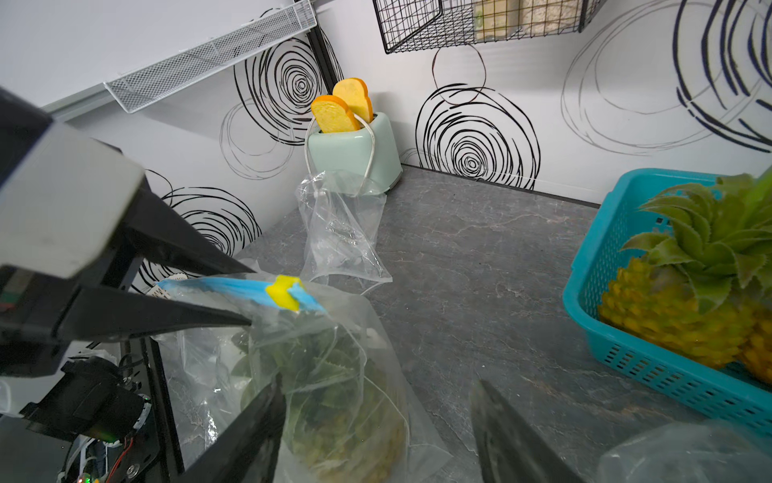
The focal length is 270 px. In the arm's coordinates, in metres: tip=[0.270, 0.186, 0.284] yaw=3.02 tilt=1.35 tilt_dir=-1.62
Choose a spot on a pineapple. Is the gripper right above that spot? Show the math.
Pineapple: pixel (687, 296)
Where the gripper would land: below the picture
Gap right in the picture ≈ 0.217 m
Gap up in the picture ≈ 0.101 m
Picture right, in the arm's axes = (cos(yaw), sin(yaw)) = (cos(3.02), sin(3.02)) = (-0.993, 0.121)
Picture up, in the arm's axes = (-sin(yaw), cos(yaw)) = (-0.121, -0.993)
Move = gap right · picture right + gap up · picture up = 0.217 · (-0.993, 0.121) + 0.101 · (-0.121, -0.993) = (-0.228, -0.074) m
Target = tip + move = (0.270, 0.186) + (-0.228, -0.074) = (0.042, 0.112) m
Distance to move = √((-0.228)² + (-0.074)²) = 0.240 m
Lined up (within 0.02 m)? 0.240 ≥ 0.02, so no
